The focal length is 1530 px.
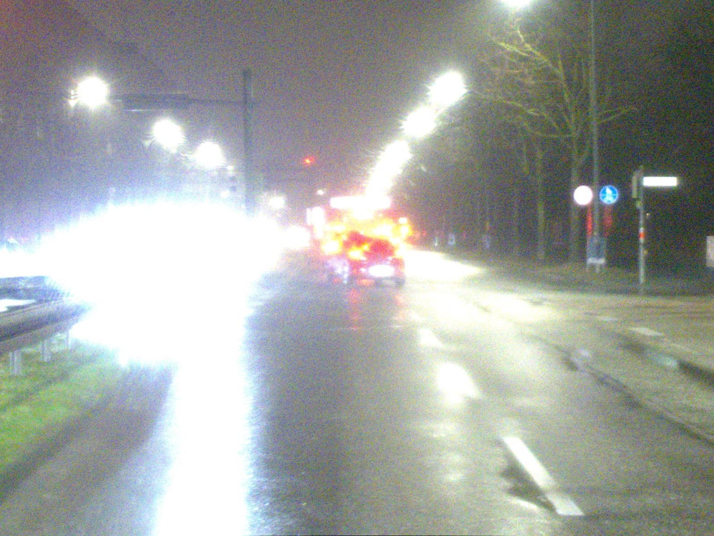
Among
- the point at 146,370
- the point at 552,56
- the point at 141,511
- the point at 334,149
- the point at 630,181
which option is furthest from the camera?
the point at 552,56

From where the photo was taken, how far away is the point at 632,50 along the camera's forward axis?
57.9 metres

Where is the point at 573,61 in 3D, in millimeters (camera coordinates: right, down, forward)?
(8166, -7748, 57717)

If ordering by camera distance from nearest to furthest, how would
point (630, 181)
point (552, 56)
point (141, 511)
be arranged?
point (141, 511), point (630, 181), point (552, 56)

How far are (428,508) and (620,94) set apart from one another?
49083 millimetres

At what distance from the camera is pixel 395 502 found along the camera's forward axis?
8.92 metres

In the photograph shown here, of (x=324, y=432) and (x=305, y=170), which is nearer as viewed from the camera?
(x=324, y=432)

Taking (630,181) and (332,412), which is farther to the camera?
(630,181)

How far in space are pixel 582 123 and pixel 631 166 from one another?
224cm

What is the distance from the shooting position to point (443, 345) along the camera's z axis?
1995cm

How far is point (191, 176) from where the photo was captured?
4208 cm

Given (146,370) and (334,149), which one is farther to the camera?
(334,149)

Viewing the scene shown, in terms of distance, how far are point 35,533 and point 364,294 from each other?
34202mm

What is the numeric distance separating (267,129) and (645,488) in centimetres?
3324

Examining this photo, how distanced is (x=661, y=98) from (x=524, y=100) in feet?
17.3

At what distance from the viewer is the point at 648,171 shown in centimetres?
5243

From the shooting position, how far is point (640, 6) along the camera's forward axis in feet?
183

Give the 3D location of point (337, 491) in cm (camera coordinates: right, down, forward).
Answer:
(-12, 135, 933)

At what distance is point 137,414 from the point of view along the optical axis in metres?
13.4

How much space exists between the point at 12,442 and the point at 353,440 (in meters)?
2.84

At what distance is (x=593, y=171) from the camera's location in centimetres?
5277

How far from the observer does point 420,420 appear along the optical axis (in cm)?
1279

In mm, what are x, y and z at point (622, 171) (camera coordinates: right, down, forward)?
(9139, -3291, 52549)
